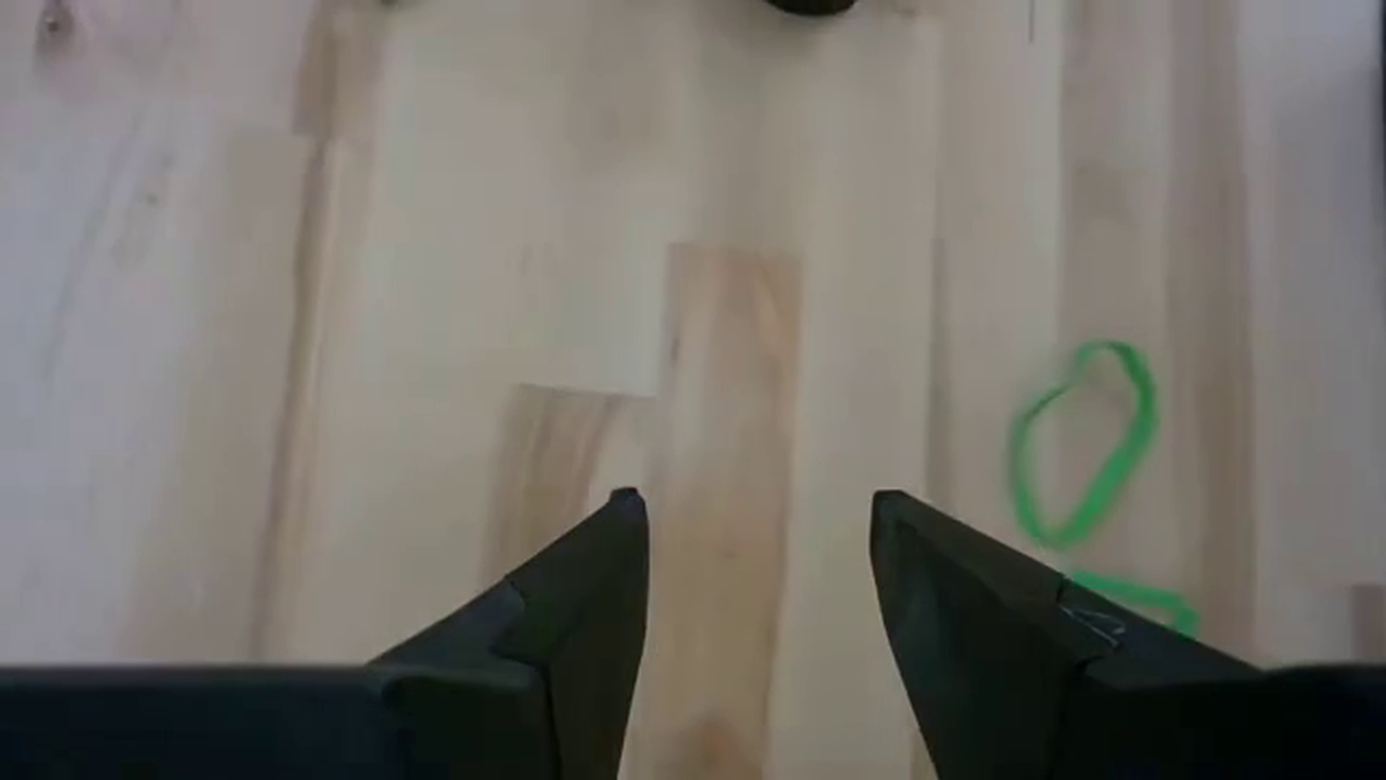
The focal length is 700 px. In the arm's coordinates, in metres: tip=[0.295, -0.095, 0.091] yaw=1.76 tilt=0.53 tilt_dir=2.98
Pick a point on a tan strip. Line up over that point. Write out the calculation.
Tan strip: pixel (720, 501)
Where the gripper would land: (668, 509)
Error right in the image ≈ 0.016 m
Error up in the image ≈ 0.003 m
Image right, in the arm's axes = (cos(yaw), sin(yaw)) = (cos(1.76), sin(1.76)) = (-0.188, 0.982)
Image up, in the arm's axes = (-sin(yaw), cos(yaw)) = (-0.982, -0.188)
Move = error right × image right + error up × image up = 0.016 × (-0.188, 0.982) + 0.003 × (-0.982, -0.188) = (-0.006, 0.015) m
Goal = tip + move = (0.295, -0.095) + (-0.006, 0.015) = (0.289, -0.080) m
Distance to move = √((-0.006)² + 0.015²) = 0.016 m
Lined up before moving (within 0.02 m)? 0.016 < 0.02, so yes
